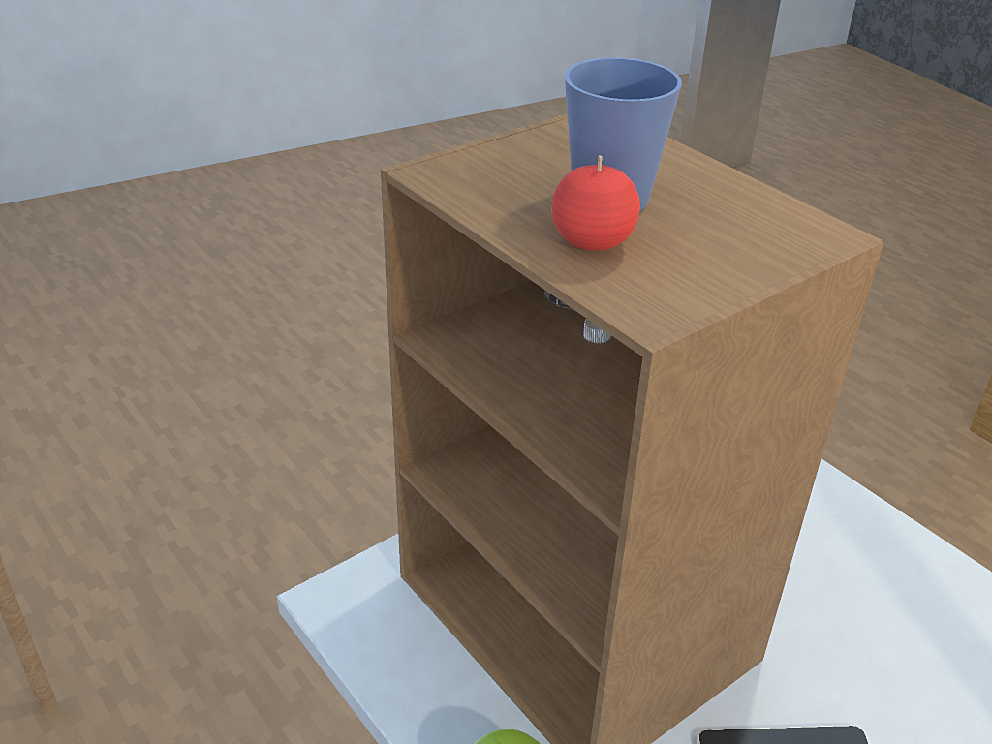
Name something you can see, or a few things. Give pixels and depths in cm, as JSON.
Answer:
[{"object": "cup", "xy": [621, 121], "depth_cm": 69.6}]

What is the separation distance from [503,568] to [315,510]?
4.178ft

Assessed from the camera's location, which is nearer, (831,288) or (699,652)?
(831,288)

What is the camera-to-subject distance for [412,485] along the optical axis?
1.01 m

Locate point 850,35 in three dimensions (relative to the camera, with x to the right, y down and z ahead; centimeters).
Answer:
(154.7, -147.1, 444.0)

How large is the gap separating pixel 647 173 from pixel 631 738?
0.49 metres

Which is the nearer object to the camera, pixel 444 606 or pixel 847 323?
pixel 847 323

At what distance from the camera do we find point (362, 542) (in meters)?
2.02

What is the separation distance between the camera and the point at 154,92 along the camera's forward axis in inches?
123.96

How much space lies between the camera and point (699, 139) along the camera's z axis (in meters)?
3.24

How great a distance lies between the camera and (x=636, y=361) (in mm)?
868

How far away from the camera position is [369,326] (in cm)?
262.9

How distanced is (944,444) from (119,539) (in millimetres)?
1797

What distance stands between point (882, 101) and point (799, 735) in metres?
3.53

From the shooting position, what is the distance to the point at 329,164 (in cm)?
338.6

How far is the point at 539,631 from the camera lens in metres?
1.02

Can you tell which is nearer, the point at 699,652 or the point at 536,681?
the point at 699,652

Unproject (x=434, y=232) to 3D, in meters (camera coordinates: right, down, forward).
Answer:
(-0.052, -0.118, 0.860)
